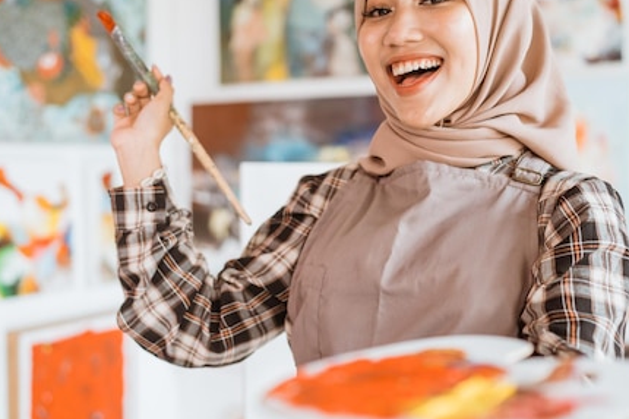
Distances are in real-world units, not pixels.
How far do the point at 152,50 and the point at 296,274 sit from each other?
1.54 metres

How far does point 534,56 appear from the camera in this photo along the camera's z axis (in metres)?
1.12

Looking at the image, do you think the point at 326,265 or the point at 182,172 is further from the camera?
the point at 182,172

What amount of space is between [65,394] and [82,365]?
0.09 metres

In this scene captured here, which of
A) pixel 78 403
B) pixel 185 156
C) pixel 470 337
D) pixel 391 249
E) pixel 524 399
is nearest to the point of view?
pixel 524 399

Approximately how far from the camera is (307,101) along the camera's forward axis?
7.66ft

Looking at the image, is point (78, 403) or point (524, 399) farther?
point (78, 403)

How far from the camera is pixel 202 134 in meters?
2.52

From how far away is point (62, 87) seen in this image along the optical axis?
6.78 ft

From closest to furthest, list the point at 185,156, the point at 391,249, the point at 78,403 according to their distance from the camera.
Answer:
the point at 391,249 → the point at 78,403 → the point at 185,156

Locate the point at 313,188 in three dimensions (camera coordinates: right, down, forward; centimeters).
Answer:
(0, -3, 117)

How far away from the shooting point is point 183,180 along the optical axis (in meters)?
2.56

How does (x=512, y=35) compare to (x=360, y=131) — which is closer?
(x=512, y=35)

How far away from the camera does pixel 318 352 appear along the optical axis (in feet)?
3.38

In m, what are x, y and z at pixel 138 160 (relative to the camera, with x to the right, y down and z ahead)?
(-0.23, -0.06, 1.08)

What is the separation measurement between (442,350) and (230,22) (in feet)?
6.16

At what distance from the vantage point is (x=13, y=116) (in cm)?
193

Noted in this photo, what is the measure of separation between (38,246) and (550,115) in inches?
53.6

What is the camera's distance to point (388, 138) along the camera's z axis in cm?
111

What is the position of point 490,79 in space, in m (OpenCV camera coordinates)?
(0.22, -0.17, 1.05)

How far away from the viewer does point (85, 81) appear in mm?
2146

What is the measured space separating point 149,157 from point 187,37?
1.54m

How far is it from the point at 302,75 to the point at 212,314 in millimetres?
1356
